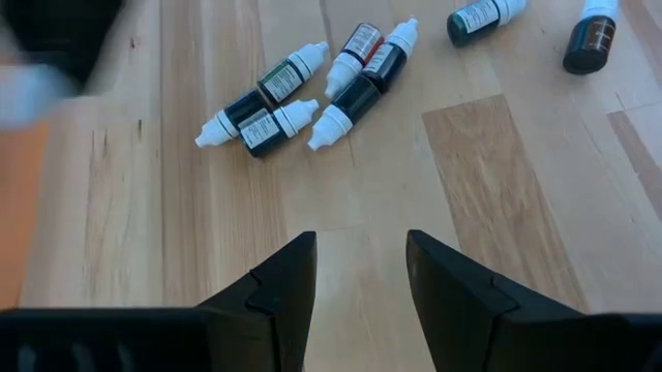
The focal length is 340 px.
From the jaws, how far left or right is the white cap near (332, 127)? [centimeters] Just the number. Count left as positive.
1.1
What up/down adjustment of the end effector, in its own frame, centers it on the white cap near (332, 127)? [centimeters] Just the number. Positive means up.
2.5
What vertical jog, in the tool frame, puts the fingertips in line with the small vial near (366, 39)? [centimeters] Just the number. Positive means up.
7.1
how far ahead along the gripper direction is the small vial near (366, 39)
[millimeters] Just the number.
114
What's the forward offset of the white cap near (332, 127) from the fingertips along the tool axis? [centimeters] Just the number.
8.8
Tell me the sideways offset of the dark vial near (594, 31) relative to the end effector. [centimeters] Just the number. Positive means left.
-12.3
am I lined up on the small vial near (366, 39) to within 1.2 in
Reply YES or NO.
NO
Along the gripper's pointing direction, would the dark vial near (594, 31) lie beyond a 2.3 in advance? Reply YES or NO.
YES
